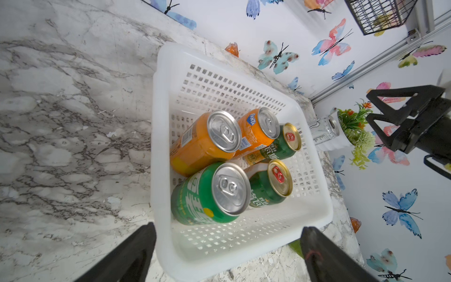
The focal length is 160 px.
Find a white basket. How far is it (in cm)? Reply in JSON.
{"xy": [198, 85], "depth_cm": 27.5}
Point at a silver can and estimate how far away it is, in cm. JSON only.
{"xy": [324, 130], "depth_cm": 37.4}
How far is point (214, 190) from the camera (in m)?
0.163
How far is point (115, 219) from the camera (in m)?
0.198
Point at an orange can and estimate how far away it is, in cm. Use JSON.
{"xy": [259, 123], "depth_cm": 24.7}
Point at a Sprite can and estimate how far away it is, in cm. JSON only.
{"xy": [210, 198], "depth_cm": 15.7}
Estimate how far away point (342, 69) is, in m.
0.663
